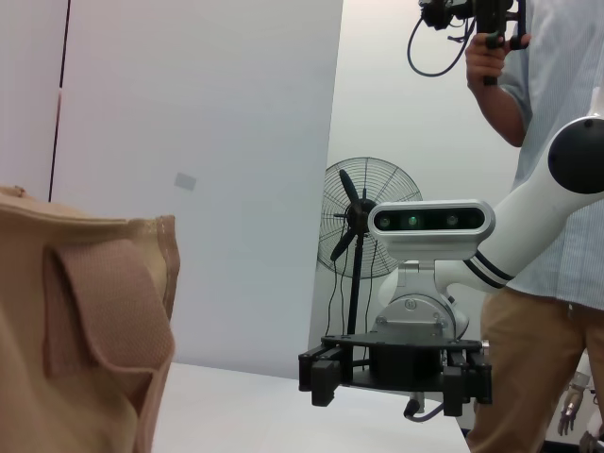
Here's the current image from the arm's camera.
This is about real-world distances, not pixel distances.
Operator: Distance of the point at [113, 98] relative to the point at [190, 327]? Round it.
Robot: The 3D distance between the point at [190, 327] and the point at [113, 98] comes to 0.36m.
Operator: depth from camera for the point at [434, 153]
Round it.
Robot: In camera coordinates, the point at [434, 153] has a depth of 2.43m.
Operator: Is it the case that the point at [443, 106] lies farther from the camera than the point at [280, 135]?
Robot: yes
